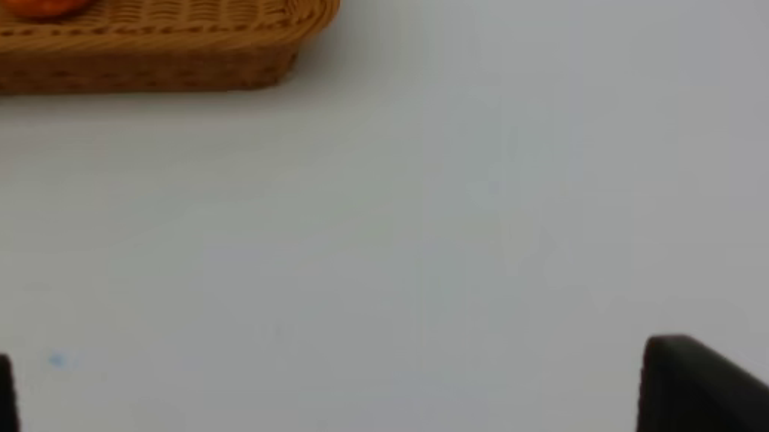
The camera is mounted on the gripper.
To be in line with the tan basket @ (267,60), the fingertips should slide 0.019 m left.
